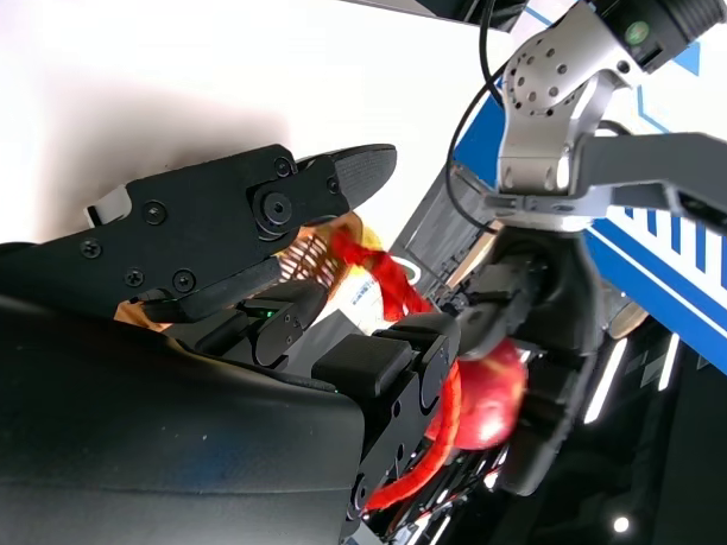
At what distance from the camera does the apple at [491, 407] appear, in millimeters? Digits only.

275

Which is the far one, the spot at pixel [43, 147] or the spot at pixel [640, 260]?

spot at pixel [640, 260]

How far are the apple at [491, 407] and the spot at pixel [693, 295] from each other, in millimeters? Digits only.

1055

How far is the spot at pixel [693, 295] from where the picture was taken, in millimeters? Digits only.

1071

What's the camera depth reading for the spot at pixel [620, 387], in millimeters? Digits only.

3990

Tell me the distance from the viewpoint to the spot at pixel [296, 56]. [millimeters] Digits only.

300

